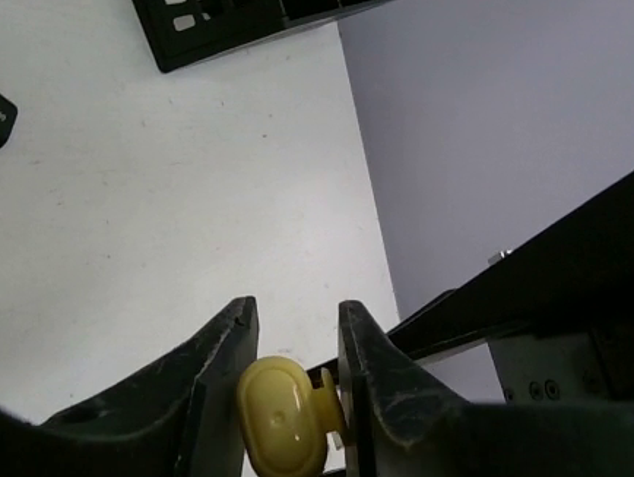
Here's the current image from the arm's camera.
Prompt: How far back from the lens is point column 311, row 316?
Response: 18.3 inches.

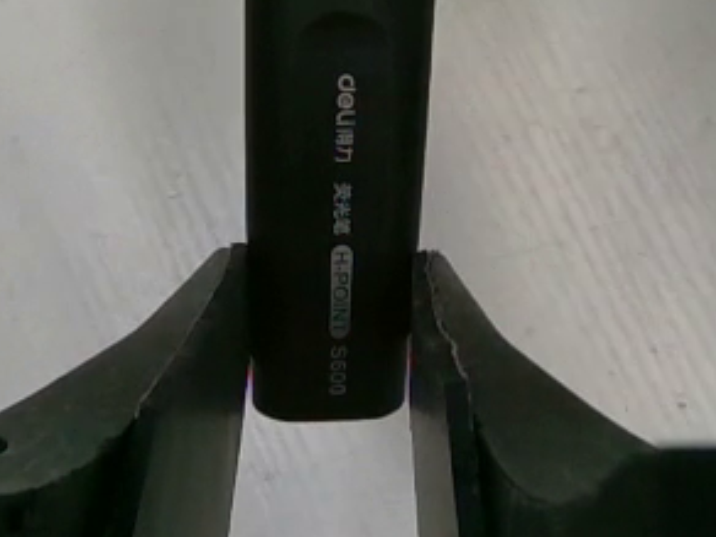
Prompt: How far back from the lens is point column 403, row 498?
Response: 9.0 inches.

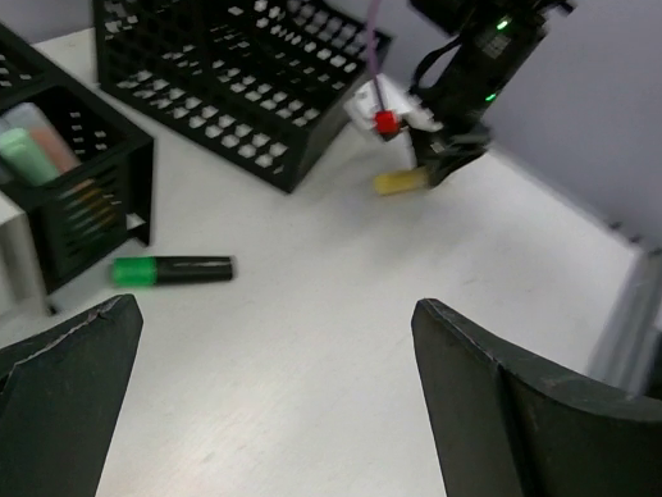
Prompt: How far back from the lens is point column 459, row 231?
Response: 23.0 inches.

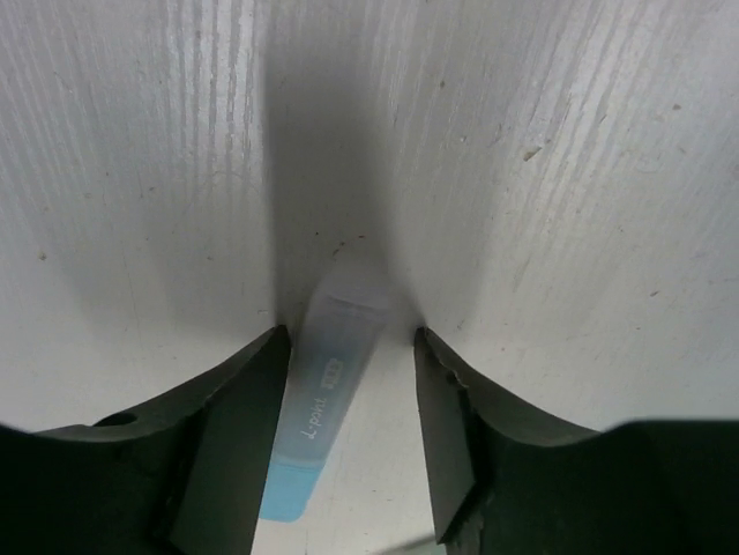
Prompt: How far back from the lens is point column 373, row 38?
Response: 3.8 inches.

